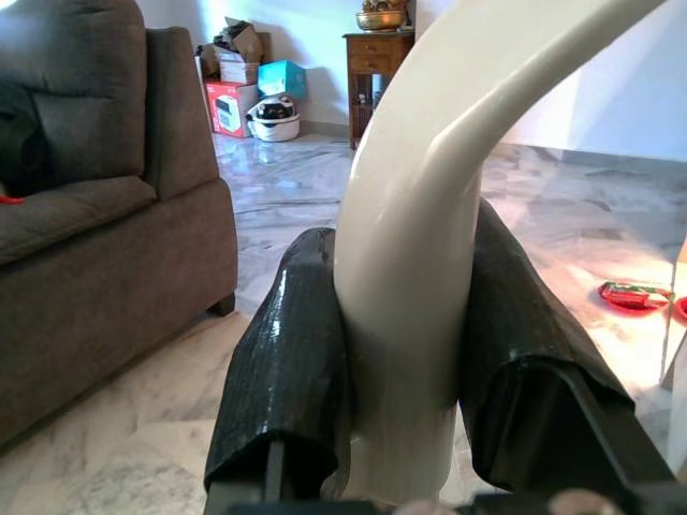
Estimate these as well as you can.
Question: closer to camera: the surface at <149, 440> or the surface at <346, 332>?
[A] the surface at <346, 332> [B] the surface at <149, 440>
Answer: A

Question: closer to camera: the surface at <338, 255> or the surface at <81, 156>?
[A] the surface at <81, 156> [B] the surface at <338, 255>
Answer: B

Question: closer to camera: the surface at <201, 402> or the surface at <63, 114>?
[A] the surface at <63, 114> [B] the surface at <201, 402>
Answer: A

